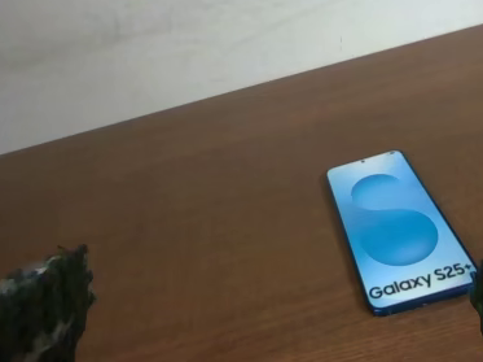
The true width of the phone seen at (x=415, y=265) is seven centimetres.
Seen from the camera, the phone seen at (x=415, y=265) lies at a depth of twenty-nine centimetres.
